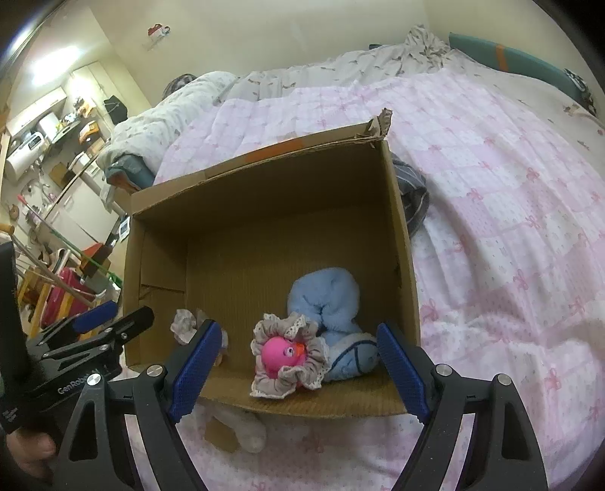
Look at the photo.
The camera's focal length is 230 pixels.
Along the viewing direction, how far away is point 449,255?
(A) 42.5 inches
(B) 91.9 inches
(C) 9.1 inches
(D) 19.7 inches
(C)
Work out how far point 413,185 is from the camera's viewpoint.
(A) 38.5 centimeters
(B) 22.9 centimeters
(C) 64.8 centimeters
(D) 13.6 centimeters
(B)
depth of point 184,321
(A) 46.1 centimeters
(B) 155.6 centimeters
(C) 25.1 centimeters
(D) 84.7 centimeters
(C)
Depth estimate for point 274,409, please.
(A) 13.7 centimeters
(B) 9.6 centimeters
(A)
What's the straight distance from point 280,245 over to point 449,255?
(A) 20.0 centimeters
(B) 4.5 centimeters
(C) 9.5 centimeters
(A)
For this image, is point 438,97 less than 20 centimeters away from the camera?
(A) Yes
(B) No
(B)
